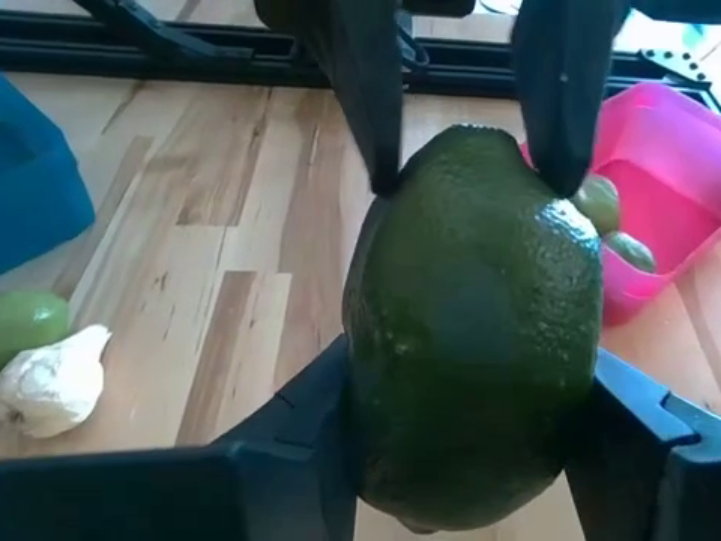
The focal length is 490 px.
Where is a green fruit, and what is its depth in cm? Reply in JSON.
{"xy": [472, 305], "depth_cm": 7.4}
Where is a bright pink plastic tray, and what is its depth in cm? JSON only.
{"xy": [693, 170], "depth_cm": 39.5}
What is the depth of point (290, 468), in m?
0.054
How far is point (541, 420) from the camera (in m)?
0.077
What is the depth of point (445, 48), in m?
0.476
